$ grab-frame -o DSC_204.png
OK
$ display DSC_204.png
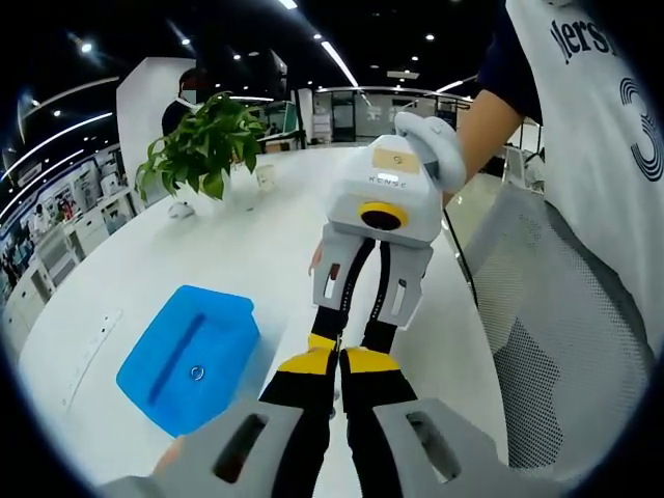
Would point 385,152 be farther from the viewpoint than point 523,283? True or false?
False.

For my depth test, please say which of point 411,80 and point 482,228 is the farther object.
The farther one is point 411,80.

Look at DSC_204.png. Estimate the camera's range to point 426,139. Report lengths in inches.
Maybe 4.3 in.

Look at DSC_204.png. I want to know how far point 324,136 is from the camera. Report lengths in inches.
I'd estimate 225.1 in.

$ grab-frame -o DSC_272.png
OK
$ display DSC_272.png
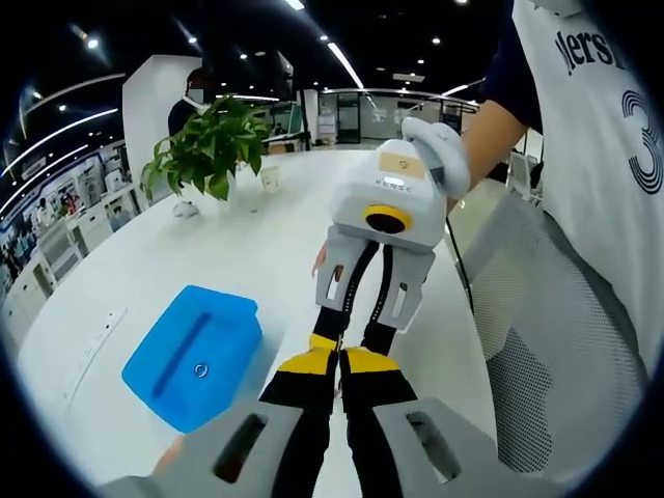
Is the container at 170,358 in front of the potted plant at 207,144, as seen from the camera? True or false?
True.

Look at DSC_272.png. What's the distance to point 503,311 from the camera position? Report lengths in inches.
Roughly 9.3 in from the viewpoint.

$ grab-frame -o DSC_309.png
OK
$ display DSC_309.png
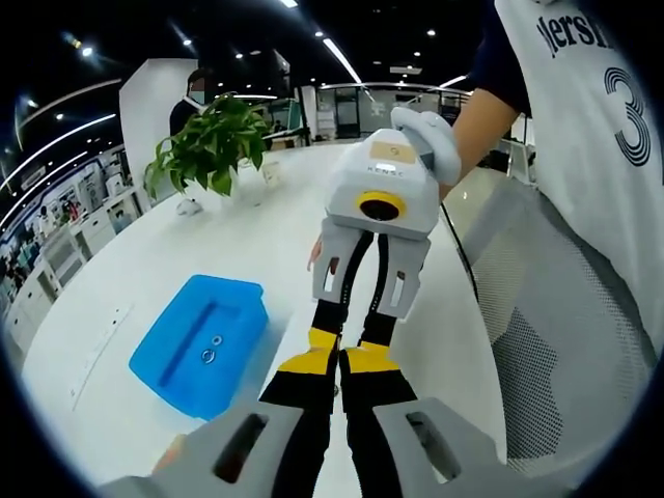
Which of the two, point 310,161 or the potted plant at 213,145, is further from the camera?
Point 310,161.

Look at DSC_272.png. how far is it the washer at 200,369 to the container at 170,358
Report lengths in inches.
About 2.0 in, straight-line.

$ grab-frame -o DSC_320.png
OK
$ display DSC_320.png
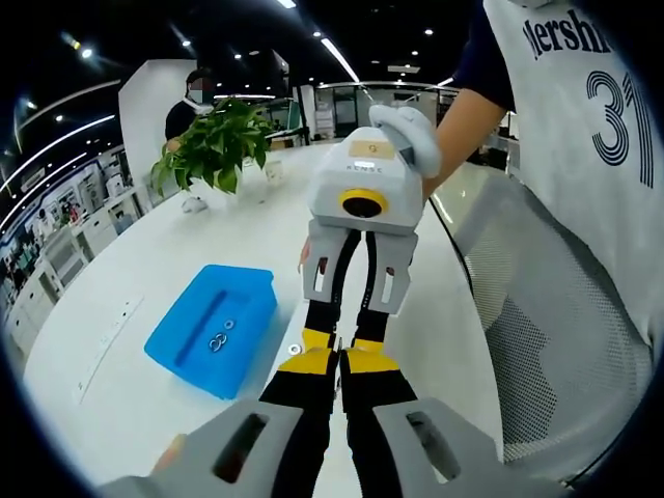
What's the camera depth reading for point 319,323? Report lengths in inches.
Close to 6.0 in.

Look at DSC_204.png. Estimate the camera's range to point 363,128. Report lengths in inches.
Estimated at 215.3 in.

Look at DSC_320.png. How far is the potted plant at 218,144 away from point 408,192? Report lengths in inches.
It comes to 19.7 in.

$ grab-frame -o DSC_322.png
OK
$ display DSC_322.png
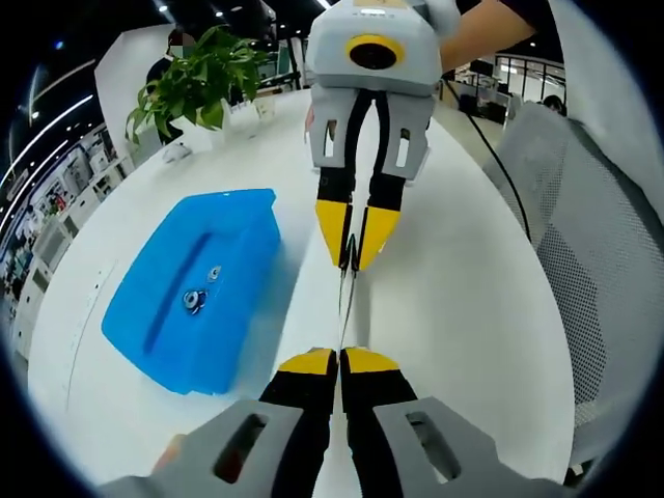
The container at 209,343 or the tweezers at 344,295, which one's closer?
Pretty sure it's the container.

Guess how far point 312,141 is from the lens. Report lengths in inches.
Point 312,141 sits about 5.3 in away.

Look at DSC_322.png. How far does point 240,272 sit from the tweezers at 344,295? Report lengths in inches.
roughly 3.0 in

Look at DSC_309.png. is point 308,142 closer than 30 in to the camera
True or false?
False.

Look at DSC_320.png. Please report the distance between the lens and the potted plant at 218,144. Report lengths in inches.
About 16.8 in.

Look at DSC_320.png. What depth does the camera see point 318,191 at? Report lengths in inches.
That's 4.8 in.

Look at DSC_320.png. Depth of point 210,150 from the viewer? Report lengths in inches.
17.9 in, roughly.

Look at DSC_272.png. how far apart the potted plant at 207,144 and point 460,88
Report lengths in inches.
Approximately 254.5 in.

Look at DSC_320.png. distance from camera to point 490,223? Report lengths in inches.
Close to 12.0 in.

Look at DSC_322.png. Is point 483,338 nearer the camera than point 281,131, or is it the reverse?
That would be point 483,338.

